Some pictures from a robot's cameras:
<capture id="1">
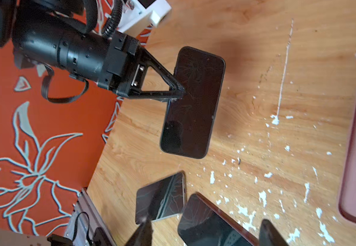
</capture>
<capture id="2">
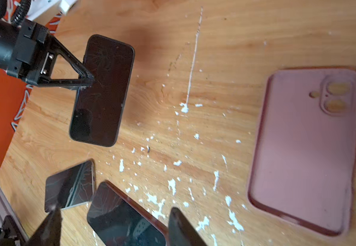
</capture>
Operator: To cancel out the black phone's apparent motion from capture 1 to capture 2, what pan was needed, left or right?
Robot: left
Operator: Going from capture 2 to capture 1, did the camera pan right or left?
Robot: left
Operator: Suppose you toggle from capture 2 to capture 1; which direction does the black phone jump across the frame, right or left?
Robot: right
